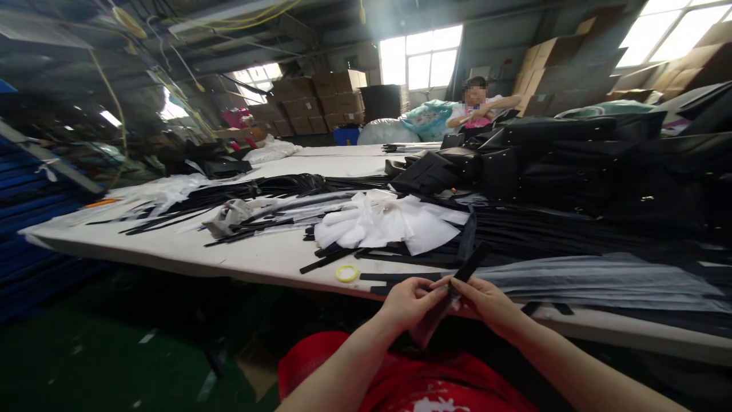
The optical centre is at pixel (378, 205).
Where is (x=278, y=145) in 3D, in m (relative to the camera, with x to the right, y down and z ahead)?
(-0.900, -0.716, 1.610)

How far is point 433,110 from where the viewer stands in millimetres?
2553

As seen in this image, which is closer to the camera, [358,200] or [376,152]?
[358,200]

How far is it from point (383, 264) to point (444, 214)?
0.940ft

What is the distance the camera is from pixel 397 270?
1.631ft

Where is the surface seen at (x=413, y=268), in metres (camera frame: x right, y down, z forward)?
(0.097, 0.230, 0.497)

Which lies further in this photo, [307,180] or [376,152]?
[376,152]

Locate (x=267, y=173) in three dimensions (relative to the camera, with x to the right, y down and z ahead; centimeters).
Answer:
(-81.9, -31.2, 132.0)

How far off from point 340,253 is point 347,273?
9.4 centimetres

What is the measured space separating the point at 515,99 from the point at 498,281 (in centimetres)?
174.8

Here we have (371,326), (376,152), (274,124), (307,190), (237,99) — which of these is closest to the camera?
(371,326)

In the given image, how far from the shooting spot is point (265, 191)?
997mm

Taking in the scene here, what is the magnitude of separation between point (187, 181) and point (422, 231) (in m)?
1.598

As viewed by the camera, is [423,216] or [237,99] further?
[237,99]

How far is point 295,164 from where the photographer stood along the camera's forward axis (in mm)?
1442

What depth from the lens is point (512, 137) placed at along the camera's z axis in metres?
0.696

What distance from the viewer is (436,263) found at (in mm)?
495

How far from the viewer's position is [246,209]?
827mm

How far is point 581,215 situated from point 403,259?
68.7 centimetres

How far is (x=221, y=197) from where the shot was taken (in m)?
1.013

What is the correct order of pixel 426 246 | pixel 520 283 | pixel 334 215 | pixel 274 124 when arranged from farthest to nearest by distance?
pixel 274 124 → pixel 334 215 → pixel 426 246 → pixel 520 283

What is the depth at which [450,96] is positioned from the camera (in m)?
5.343

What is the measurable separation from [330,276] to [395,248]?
8.49 inches
